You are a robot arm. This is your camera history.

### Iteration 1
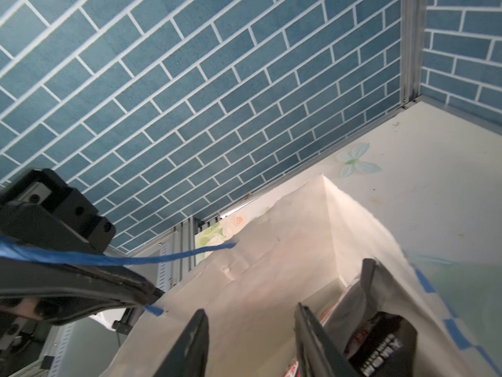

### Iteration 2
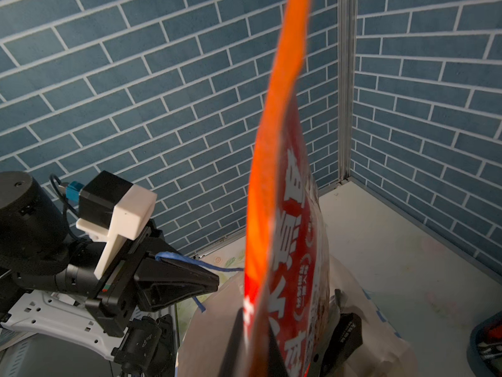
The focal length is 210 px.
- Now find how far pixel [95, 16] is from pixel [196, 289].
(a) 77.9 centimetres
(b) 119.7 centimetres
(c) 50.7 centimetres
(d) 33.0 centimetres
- c
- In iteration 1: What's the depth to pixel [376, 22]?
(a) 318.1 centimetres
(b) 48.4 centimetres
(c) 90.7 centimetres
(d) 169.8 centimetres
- b
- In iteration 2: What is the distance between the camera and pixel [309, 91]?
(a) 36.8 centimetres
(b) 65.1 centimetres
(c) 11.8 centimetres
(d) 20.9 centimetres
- b
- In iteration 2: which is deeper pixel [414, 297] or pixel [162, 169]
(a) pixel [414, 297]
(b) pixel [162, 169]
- b
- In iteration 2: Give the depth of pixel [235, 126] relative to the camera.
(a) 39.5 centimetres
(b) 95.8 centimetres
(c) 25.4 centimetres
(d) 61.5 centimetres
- d
